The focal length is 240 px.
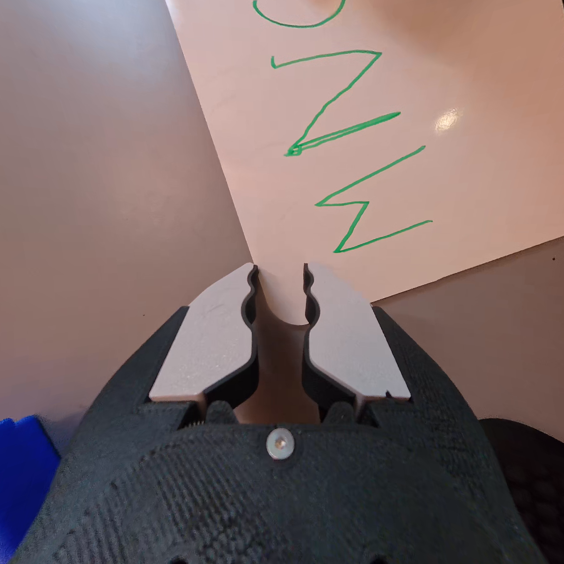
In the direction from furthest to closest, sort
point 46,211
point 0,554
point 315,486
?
1. point 46,211
2. point 0,554
3. point 315,486

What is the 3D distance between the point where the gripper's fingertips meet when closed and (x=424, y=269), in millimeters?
94

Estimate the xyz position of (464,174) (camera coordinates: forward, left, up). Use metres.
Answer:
(0.151, -0.116, 0.068)

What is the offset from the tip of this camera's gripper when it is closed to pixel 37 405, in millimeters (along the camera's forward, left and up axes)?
(1, 150, -85)

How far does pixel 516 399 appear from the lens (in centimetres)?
16.3

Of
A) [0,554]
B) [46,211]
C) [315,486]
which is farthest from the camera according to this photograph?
[46,211]

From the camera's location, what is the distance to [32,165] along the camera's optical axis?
137mm

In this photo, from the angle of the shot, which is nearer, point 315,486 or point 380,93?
point 315,486

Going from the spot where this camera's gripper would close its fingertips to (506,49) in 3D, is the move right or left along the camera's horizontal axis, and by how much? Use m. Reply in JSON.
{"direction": "right", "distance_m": 0.140}

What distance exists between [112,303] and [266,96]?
15.6cm

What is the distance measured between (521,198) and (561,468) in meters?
0.173

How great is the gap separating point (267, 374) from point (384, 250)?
11.0 cm

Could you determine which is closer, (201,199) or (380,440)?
(380,440)

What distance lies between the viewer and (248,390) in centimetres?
7.6

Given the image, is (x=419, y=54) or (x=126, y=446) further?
(x=419, y=54)

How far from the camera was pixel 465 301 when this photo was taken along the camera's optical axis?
15.7 centimetres

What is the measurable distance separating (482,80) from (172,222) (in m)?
0.212

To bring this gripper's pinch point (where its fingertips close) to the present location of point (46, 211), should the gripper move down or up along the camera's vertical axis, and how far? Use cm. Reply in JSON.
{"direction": "up", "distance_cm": 3.3}

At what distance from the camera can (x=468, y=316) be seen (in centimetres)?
15.8

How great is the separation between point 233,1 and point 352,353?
20.2cm

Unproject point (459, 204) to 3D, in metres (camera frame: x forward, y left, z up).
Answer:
(0.152, -0.114, 0.050)

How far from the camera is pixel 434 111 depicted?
0.483ft

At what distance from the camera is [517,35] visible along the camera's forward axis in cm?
14.7

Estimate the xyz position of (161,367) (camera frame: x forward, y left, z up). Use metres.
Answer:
(0.070, 0.036, -0.025)

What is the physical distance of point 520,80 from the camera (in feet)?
0.488

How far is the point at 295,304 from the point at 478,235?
12.7 centimetres

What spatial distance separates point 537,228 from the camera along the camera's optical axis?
156 millimetres
